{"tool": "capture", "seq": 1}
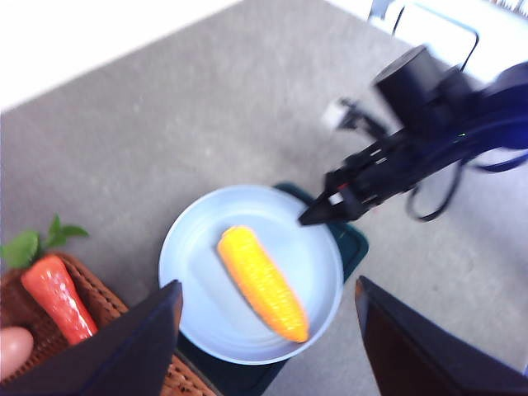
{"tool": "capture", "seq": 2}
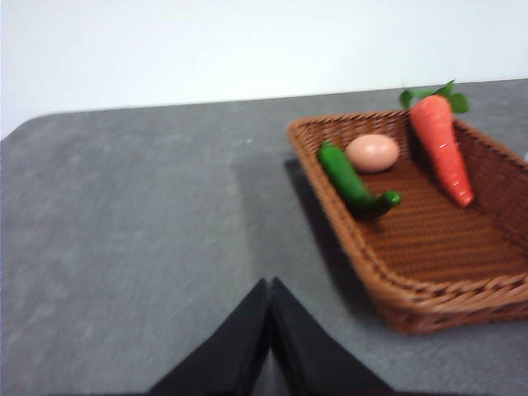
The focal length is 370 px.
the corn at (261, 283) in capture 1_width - 0.050 meters
